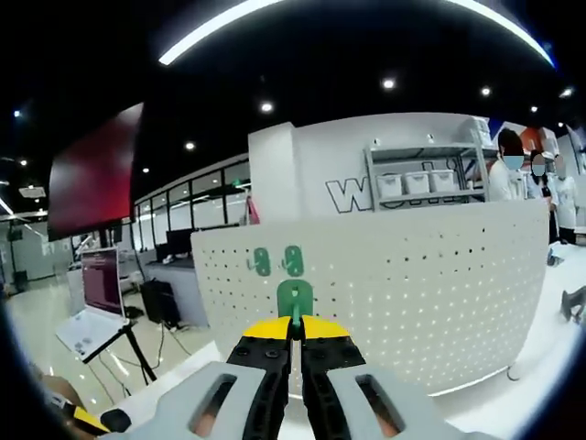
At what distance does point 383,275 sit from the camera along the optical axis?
0.230m

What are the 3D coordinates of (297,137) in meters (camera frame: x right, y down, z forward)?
(0.017, -1.351, 2.740)

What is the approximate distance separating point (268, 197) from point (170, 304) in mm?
1979

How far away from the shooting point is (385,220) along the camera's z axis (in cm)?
22.6

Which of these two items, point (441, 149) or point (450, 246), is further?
point (441, 149)

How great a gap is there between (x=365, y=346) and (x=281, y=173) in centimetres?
254.7

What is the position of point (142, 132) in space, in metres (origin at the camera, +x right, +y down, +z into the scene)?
(-2.760, -1.689, 2.339)

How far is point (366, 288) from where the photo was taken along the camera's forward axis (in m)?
0.239

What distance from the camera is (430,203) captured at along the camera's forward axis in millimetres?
2170

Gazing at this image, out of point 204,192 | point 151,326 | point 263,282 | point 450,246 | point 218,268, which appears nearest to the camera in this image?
point 450,246

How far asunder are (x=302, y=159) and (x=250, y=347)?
2.912 meters

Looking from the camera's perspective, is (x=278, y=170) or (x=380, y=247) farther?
(x=278, y=170)

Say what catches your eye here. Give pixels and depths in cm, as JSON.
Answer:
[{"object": "little green hook", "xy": [295, 300], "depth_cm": 12.8}, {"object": "white pegboard", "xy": [412, 275], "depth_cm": 21.6}]

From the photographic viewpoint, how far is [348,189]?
102.39 inches

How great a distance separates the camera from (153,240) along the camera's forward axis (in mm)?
4423

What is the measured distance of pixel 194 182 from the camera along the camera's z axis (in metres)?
4.056

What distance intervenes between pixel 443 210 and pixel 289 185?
244.5 cm

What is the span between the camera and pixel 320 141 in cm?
268.4
